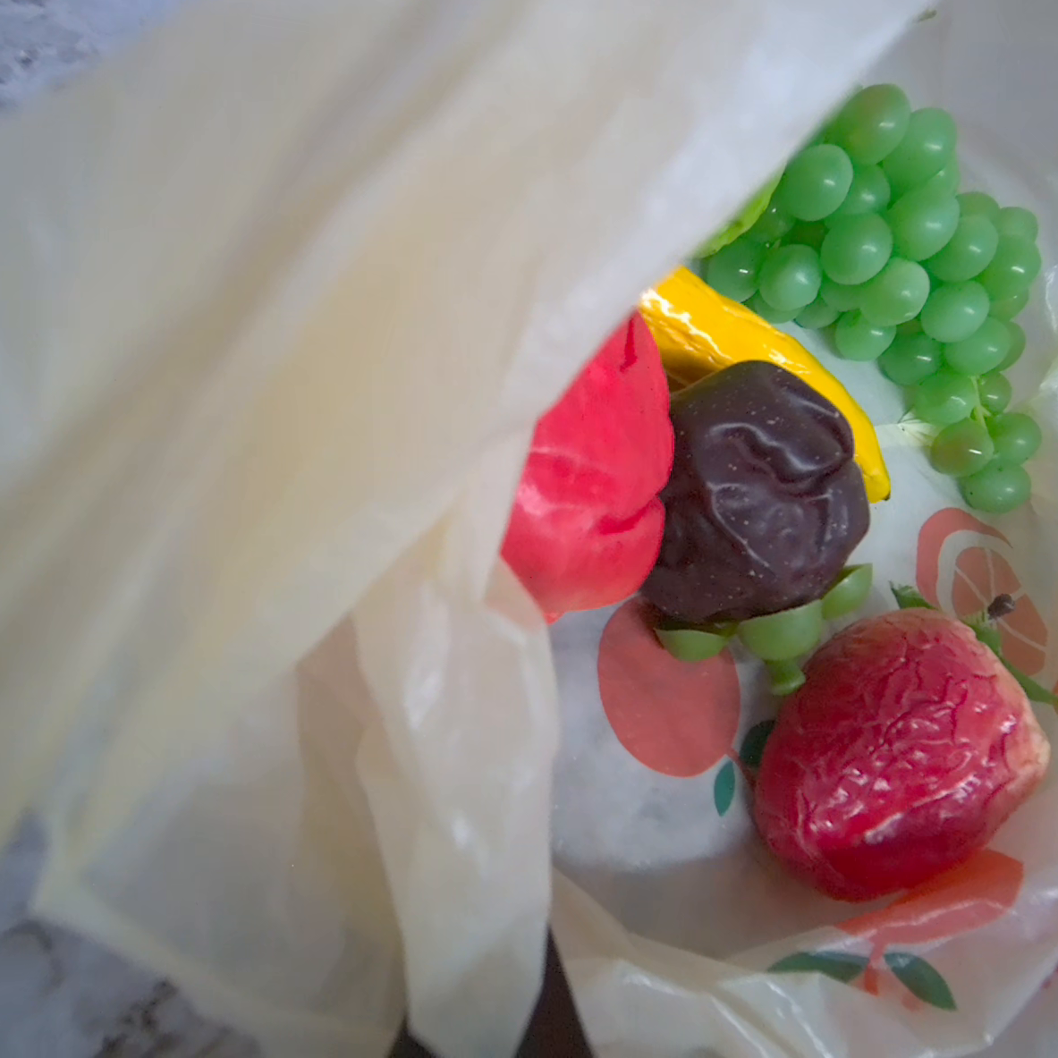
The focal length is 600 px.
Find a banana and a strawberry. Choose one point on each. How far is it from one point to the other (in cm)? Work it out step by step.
Banana: at (721, 327), depth ≈ 14.5 cm
Strawberry: at (897, 757), depth ≈ 12.8 cm
Gap in the image plane ≈ 9.7 cm
Depth gap = 14.5 − 12.8 = 1.7 cm
Distance = √(gap in the image plane² + depth gap²) = √(9.7² + 1.7²) = 9.8 cm
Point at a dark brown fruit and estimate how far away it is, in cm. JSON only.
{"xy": [757, 486], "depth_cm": 11.7}
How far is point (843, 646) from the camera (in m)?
0.146
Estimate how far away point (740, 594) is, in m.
0.123
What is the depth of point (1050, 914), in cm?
12.0
